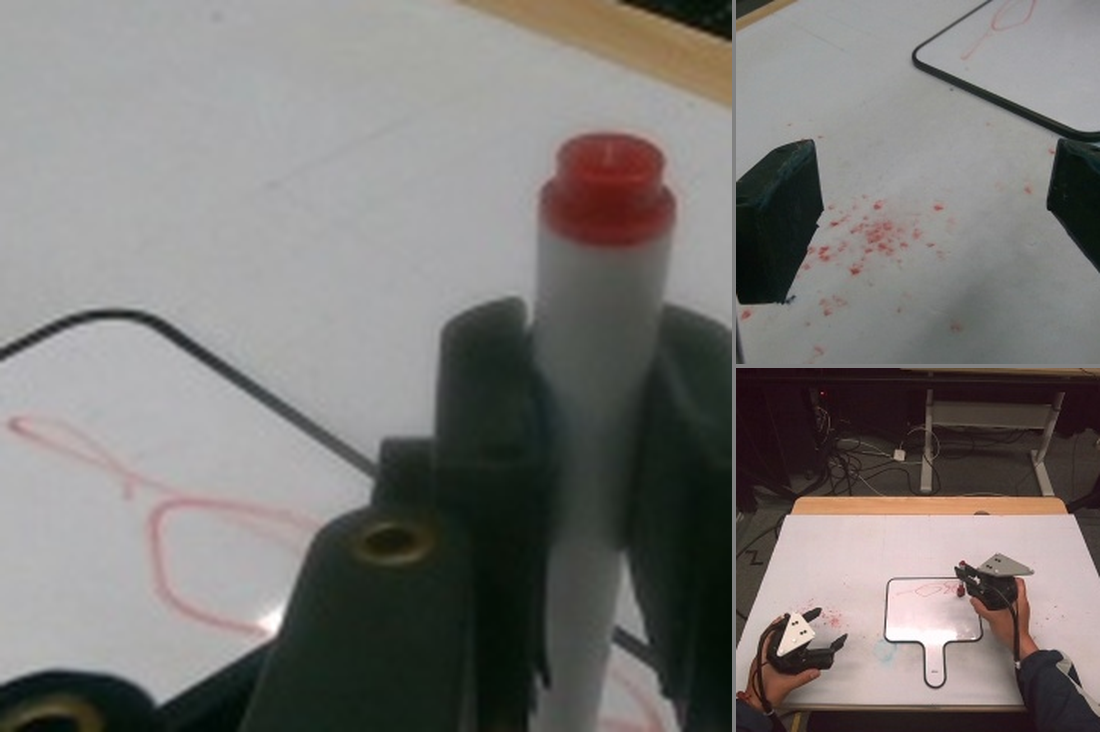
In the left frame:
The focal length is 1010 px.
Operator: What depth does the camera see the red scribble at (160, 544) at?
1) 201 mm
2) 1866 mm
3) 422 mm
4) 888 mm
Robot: 1) 201 mm
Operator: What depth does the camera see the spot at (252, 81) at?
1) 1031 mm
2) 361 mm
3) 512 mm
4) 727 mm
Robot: 2) 361 mm
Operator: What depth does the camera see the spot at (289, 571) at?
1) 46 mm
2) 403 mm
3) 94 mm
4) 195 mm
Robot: 4) 195 mm
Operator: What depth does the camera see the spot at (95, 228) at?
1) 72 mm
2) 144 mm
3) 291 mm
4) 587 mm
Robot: 3) 291 mm
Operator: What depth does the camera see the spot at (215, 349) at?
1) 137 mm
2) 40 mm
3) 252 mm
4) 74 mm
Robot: 3) 252 mm
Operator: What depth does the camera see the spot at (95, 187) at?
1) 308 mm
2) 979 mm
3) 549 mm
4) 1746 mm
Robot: 1) 308 mm
